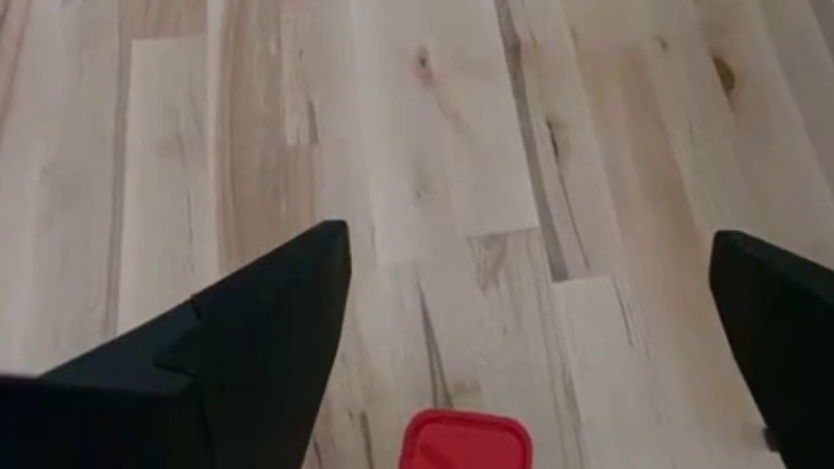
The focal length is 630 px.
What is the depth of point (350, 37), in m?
0.38
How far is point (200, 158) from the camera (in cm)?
34.8
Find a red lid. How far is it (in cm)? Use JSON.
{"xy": [464, 448], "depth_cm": 22.5}
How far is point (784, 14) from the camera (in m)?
0.41
